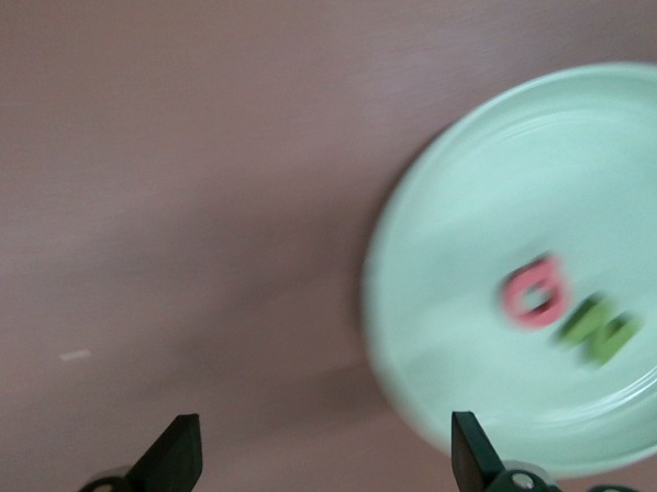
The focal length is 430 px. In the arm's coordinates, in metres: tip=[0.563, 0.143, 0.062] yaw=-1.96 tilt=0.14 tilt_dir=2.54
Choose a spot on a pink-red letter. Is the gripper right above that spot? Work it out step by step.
Pink-red letter: pixel (534, 293)
Where the gripper would land: (336, 348)
Error right in the picture ≈ 0.101 m
Error up in the picture ≈ 0.031 m
Picture right, in the arm's axes = (cos(yaw), sin(yaw)) = (cos(-1.96), sin(-1.96)) = (-0.379, -0.925)
Picture up, in the arm's axes = (-sin(yaw), cos(yaw)) = (0.925, -0.379)
Move = error right × picture right + error up × picture up = 0.101 × (-0.379, -0.925) + 0.031 × (0.925, -0.379) = (-0.010, -0.105) m
New position = tip + move = (0.563, 0.143) + (-0.010, -0.105) = (0.553, 0.038) m
Length of the move = √((-0.010)² + (-0.105)²) = 0.105 m
Lined up (within 0.02 m)? 0.105 ≥ 0.02, so no
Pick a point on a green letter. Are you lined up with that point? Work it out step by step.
Green letter: pixel (599, 328)
Where the gripper would land: (336, 348)
Error right in the picture ≈ 0.135 m
Error up in the picture ≈ 0.013 m
Picture right, in the arm's axes = (cos(yaw), sin(yaw)) = (cos(-1.96), sin(-1.96)) = (-0.379, -0.925)
Picture up, in the arm's axes = (-sin(yaw), cos(yaw)) = (0.925, -0.379)
Move = error right × picture right + error up × picture up = 0.135 × (-0.379, -0.925) + 0.013 × (0.925, -0.379) = (-0.039, -0.130) m
New position = tip + move = (0.563, 0.143) + (-0.039, -0.130) = (0.524, 0.013) m
Length of the move = √((-0.039)² + (-0.130)²) = 0.136 m
Lined up (within 0.02 m)? 0.136 ≥ 0.02, so no
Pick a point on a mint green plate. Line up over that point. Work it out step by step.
Mint green plate: pixel (461, 197)
Where the gripper would land: (336, 348)
Error right in the picture ≈ 0.062 m
Error up in the picture ≈ 0.079 m
Picture right, in the arm's axes = (cos(yaw), sin(yaw)) = (cos(-1.96), sin(-1.96)) = (-0.379, -0.925)
Picture up, in the arm's axes = (-sin(yaw), cos(yaw)) = (0.925, -0.379)
Move = error right × picture right + error up × picture up = 0.062 × (-0.379, -0.925) + 0.079 × (0.925, -0.379) = (0.050, -0.087) m
New position = tip + move = (0.563, 0.143) + (0.050, -0.087) = (0.613, 0.056) m
Length of the move = √(0.050² + (-0.087)²) = 0.100 m
Lined up already (within 0.02 m)? 0.100 ≥ 0.02, so no
